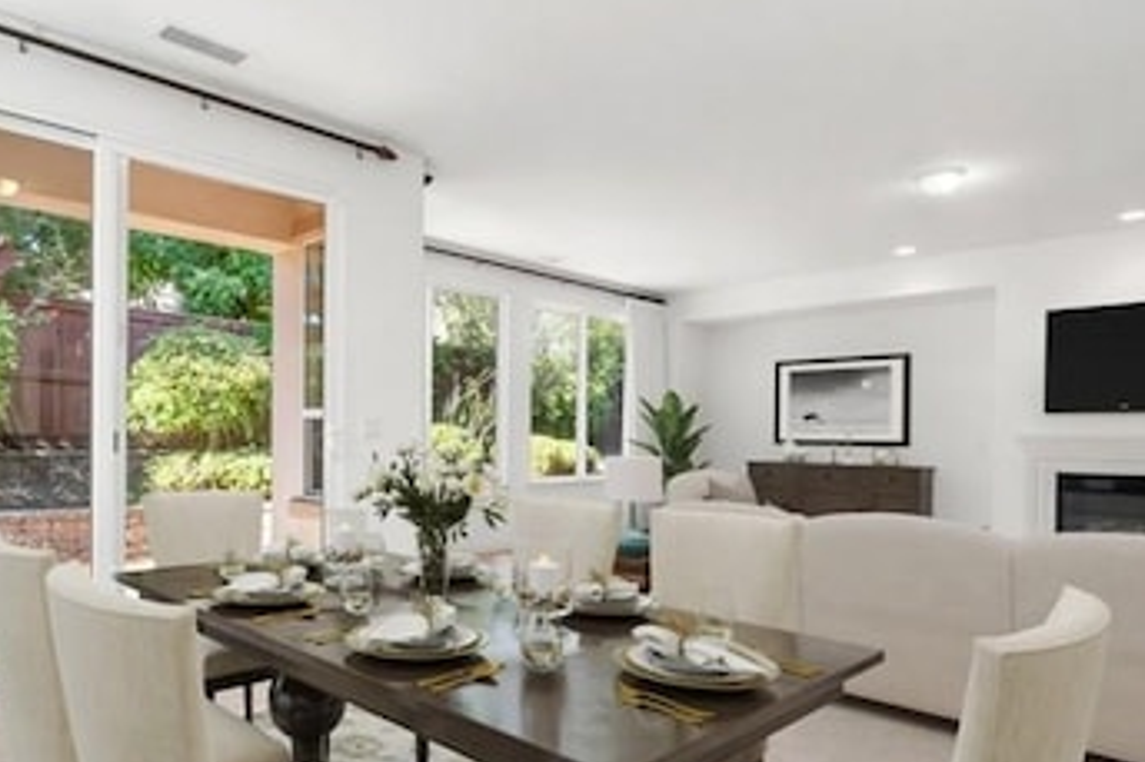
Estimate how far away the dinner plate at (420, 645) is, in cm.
164.0
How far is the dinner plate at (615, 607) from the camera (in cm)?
204.3
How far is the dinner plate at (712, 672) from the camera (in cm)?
147.2
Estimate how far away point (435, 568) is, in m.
2.154
